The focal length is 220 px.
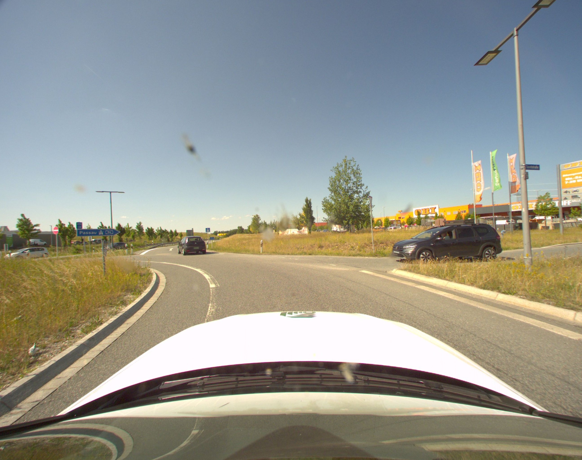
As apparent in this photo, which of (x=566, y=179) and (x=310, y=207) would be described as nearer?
(x=566, y=179)

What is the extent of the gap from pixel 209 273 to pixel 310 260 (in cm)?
479

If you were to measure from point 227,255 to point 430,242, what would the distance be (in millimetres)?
12154

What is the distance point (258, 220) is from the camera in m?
53.5

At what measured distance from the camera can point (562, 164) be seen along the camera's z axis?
22190 mm

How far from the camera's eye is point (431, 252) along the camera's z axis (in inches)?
364

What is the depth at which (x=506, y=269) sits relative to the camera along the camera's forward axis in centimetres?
635

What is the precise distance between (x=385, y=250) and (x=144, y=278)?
39.8ft

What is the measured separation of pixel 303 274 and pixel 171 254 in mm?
15746

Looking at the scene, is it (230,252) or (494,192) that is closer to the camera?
(230,252)

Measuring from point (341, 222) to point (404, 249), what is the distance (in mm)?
21102

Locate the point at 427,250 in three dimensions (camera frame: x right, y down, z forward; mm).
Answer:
(5605, 891, 9238)

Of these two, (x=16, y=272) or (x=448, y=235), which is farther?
(x=448, y=235)

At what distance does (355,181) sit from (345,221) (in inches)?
240

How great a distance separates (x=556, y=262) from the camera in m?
6.53

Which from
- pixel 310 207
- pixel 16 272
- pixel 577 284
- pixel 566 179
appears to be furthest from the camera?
pixel 310 207

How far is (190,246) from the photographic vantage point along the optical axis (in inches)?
638

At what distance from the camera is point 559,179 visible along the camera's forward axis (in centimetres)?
2241

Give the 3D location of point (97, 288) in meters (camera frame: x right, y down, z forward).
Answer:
(-4.42, 1.31, 4.88)

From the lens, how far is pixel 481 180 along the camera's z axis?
906 inches

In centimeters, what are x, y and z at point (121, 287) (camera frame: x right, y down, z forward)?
(-435, 146, 546)

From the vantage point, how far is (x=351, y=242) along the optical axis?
17287 millimetres

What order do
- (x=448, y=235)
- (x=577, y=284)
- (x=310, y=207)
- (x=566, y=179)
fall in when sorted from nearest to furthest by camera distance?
(x=577, y=284) < (x=448, y=235) < (x=566, y=179) < (x=310, y=207)
